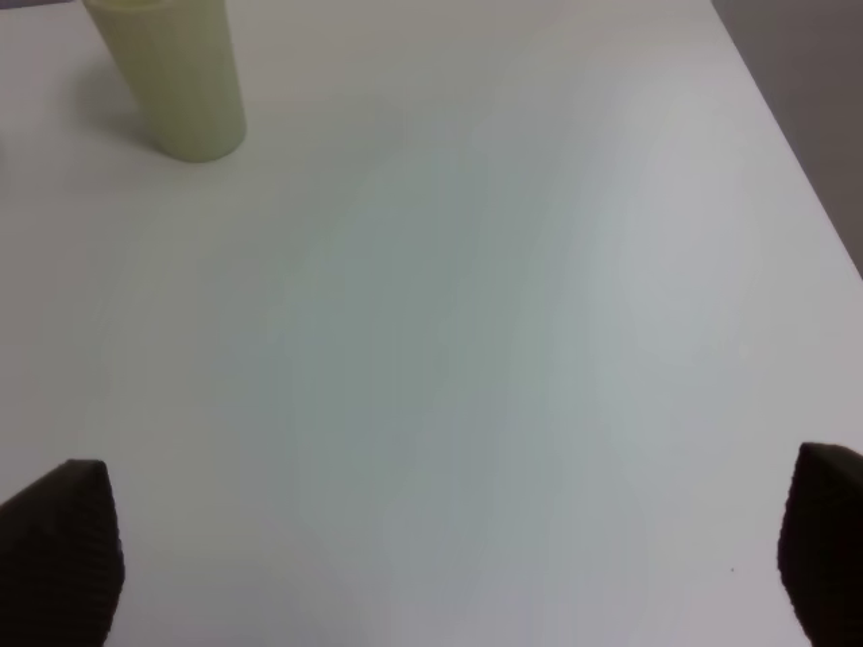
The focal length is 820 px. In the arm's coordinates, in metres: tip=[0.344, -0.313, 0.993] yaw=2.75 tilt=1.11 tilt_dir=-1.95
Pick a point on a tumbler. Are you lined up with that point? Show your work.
Tumbler: at (169, 74)
Where the gripper would land if lowered vertically: below the image
Offset right in the image: about -0.136 m
Offset up in the image: about 0.332 m
Image right, in the arm's axes = (cos(yaw), sin(yaw)) = (cos(2.75), sin(2.75)) = (-0.924, 0.382)
Image up, in the arm's axes = (-sin(yaw), cos(yaw)) = (-0.382, -0.924)
Move = offset right * image right + offset up * image up = -0.136 * (-0.924, 0.382) + 0.332 * (-0.382, -0.924) = (-0.001, -0.359) m
New position = tip + move = (0.344, -0.313) + (-0.001, -0.359) = (0.343, -0.672) m
Distance to move = sqrt((-0.001)^2 + (-0.359)^2) = 0.359 m
Lined up (within 0.02 m)? 0.359 >= 0.02, so no
